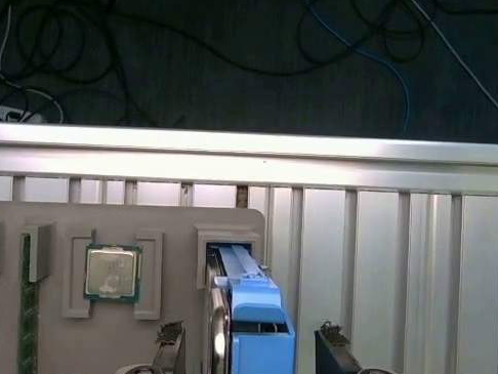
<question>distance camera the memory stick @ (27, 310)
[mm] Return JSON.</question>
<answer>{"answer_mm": 260}</answer>
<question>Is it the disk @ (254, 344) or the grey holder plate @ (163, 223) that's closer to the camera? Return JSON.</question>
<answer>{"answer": "disk"}</answer>
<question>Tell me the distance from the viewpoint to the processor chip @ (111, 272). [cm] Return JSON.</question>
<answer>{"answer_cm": 26.7}</answer>
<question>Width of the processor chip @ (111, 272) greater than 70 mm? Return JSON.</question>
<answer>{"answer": false}</answer>
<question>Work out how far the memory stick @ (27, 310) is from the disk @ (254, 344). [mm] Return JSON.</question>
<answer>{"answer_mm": 188}</answer>
